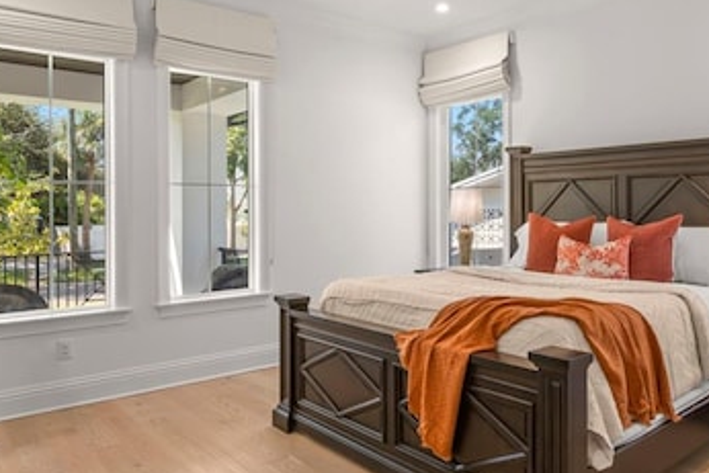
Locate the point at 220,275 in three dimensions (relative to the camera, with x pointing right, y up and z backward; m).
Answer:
(-1.00, -0.28, -4.77)

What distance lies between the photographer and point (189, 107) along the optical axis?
4.58 metres

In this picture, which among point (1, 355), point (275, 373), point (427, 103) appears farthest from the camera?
point (427, 103)

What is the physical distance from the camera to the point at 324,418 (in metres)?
3.25

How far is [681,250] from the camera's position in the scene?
3.47 meters

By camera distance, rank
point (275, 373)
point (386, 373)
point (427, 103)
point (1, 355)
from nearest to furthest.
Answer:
point (386, 373), point (1, 355), point (275, 373), point (427, 103)

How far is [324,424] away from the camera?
10.7 ft

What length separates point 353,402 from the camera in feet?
10.0

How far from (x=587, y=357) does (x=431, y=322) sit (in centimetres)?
80

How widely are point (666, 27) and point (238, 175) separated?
3.28 meters

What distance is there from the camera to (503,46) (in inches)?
191

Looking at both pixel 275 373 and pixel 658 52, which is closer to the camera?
pixel 658 52

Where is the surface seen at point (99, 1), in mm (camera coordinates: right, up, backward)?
(-1611, 1516, -3986)

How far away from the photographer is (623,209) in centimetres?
403

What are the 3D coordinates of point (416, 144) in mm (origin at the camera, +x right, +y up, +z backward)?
(612, 887, -5725)

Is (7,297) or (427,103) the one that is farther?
(427,103)

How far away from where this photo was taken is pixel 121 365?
14.0ft

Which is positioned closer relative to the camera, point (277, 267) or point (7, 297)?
point (7, 297)

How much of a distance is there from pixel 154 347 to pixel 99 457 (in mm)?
1199

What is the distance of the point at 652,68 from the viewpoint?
397 cm

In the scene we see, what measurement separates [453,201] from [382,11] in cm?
169

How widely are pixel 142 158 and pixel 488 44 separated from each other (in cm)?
288

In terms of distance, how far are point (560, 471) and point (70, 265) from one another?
3355 mm
